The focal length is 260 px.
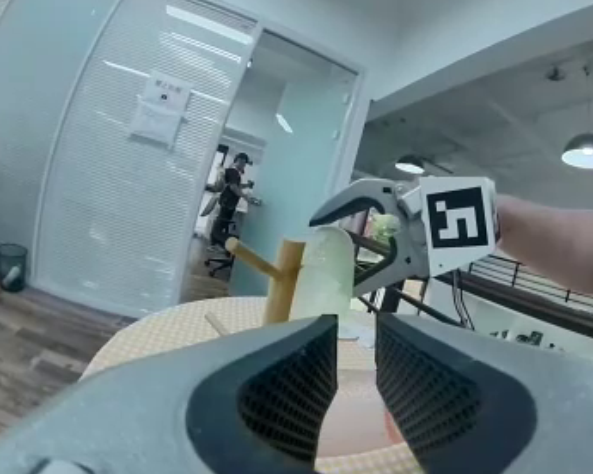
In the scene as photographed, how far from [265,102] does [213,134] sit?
97.8cm

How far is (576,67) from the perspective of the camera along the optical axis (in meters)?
1.255

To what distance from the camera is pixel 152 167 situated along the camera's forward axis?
5.667ft

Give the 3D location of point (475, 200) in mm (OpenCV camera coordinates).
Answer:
(149, -27, 183)

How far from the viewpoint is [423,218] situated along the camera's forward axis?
0.723 feet

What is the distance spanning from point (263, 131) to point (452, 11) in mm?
2062

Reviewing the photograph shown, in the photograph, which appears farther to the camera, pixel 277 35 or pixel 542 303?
pixel 277 35

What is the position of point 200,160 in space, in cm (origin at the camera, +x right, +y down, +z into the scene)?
(-69.4, -51.8, 179.7)

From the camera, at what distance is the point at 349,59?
1.839 metres

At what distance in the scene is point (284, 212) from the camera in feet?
7.801

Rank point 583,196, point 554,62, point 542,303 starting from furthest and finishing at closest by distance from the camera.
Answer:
point 583,196 > point 554,62 > point 542,303

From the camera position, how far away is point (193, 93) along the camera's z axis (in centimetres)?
167.9

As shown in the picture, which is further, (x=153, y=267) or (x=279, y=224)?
(x=279, y=224)

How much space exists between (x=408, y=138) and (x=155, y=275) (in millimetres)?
4651

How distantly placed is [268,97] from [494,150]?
3.870 metres

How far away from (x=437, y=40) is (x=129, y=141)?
2.280 metres

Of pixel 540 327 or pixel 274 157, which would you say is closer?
pixel 274 157

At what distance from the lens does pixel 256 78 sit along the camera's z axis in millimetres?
2268

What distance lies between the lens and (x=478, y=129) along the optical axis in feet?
10.416

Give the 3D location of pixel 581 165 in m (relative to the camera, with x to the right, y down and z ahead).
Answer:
(2.652, -0.559, 1.467)

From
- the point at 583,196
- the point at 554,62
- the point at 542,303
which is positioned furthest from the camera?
the point at 583,196

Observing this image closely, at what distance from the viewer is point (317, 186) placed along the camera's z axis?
214.1 centimetres

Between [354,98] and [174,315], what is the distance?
2012 mm
